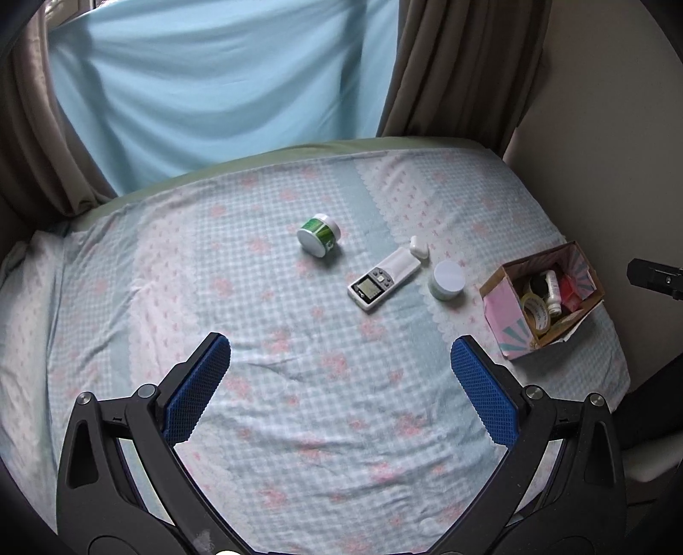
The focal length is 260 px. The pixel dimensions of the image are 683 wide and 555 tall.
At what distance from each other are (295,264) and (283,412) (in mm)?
278

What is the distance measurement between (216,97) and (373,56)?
22.52 inches

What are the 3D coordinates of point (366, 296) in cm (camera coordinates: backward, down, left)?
(-47.1, 6.5, -4.3)

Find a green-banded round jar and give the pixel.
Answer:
(319, 236)

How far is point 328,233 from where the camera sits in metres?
0.493

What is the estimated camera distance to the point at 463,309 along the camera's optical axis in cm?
48.2

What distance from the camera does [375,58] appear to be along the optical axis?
74.3cm

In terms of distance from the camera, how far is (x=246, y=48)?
1.932 ft

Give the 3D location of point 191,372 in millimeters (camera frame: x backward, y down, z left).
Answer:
(-79, 41, 55)

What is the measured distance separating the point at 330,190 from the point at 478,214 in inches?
15.61

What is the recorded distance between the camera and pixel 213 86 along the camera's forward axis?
25.67 inches

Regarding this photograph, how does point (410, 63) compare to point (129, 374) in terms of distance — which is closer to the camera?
point (129, 374)

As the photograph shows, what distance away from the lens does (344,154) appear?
0.705 metres

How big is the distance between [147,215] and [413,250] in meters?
0.668

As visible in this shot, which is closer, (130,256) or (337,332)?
(337,332)

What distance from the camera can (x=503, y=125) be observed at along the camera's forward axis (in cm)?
82.7

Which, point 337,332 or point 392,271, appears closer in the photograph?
point 337,332

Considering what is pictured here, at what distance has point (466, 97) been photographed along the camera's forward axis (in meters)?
0.776
